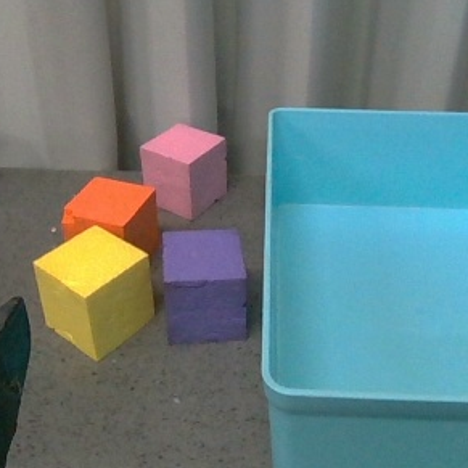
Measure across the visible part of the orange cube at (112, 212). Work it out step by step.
Physical span ≈ 7.6 cm
Edges: (67, 204), (157, 221)
Span in the image = √((157 - 67)² + (221 - 204)²) = 92 px
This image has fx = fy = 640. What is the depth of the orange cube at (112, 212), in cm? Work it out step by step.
Depth = focal length · physical span / span in the image = 640 · 7.6 / 92 = 52.9 cm
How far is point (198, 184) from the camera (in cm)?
61.5
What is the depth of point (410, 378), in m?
0.443
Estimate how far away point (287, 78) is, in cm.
67.0
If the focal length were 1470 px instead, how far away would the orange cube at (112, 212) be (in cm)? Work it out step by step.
Depth = focal length · physical span / span in the image = 1470 · 7.6 / 92 = 121.4 cm
